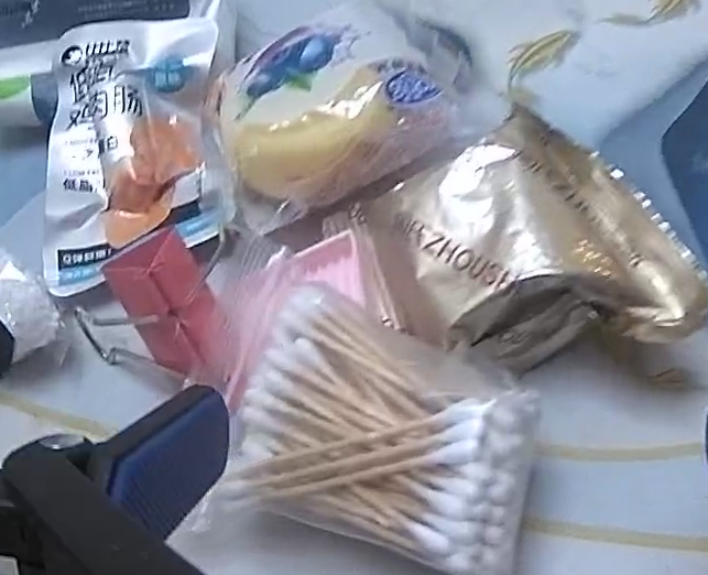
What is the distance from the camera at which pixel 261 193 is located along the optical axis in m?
0.263

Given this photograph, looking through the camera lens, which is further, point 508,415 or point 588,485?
point 588,485

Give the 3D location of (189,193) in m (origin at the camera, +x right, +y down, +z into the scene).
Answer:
(-0.058, -0.032, 0.283)

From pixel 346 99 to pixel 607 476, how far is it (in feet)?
0.443

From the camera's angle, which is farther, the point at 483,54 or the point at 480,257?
the point at 483,54

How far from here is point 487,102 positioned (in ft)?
0.983

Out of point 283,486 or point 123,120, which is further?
point 123,120

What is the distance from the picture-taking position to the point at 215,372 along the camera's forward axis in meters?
0.217

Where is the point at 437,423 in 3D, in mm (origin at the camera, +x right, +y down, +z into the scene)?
(18, 31, 182)

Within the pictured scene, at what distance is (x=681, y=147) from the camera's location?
272mm

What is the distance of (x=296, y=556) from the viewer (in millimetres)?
216

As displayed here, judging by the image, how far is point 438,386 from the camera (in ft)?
0.623

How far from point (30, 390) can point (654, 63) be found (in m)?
0.261

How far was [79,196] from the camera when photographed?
28.7 centimetres

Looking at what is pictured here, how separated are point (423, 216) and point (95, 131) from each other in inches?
5.49

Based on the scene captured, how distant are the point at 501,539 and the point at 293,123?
140 mm

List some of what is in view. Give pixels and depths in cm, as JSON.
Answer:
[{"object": "gold packet", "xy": [556, 248], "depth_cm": 20.7}]

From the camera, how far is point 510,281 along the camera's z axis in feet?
0.673
